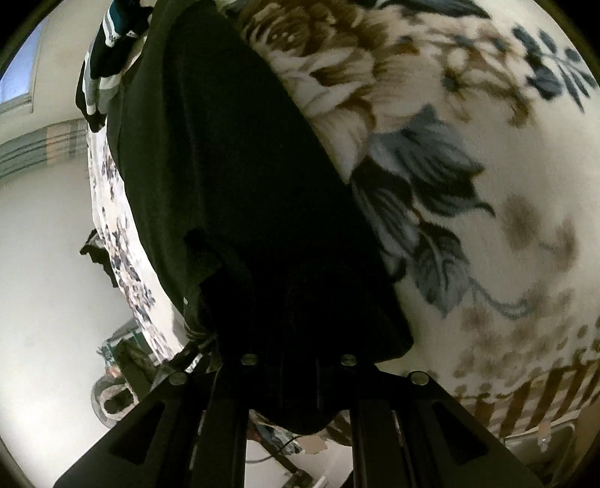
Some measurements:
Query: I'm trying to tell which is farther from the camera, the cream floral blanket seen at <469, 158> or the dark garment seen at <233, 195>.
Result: dark garment
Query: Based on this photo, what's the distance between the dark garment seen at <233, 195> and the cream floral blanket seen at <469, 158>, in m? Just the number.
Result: 0.143
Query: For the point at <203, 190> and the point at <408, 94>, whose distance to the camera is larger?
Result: point at <203, 190>
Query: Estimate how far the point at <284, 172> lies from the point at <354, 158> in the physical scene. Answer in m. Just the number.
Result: 0.042
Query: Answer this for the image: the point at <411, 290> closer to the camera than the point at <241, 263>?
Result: Yep
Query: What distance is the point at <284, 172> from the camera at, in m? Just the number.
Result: 0.131
